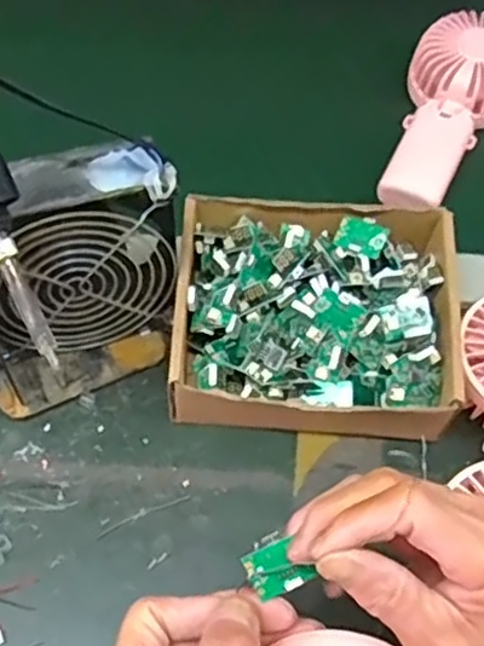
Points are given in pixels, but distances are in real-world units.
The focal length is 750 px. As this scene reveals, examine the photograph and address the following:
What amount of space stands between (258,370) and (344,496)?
0.482 feet

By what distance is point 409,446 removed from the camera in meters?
0.439

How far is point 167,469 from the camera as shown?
43.2cm

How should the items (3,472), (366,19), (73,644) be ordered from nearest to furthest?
(73,644) < (3,472) < (366,19)

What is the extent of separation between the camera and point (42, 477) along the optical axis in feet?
1.399

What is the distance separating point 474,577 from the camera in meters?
0.265

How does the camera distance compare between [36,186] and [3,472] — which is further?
[3,472]

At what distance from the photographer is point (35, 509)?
41.5cm

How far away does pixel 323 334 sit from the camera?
1.417 ft

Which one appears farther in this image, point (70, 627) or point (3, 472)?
point (3, 472)

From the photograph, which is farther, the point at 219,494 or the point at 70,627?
the point at 219,494

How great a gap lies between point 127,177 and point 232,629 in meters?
0.231

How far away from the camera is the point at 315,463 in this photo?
440 millimetres

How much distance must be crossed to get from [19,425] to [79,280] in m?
0.100

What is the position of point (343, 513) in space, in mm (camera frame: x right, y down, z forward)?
(38, 73, 279)

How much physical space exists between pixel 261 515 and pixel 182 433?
0.069 meters

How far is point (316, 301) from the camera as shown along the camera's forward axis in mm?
449

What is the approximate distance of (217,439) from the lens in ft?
1.458

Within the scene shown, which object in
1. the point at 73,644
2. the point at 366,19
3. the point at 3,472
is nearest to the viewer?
the point at 73,644

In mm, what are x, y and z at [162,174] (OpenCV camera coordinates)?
(-40, -74, 385)

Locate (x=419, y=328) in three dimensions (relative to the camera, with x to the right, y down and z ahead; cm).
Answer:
(10.1, 0.4, 43.2)

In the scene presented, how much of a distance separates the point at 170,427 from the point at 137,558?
3.21 inches

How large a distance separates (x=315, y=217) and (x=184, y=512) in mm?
201
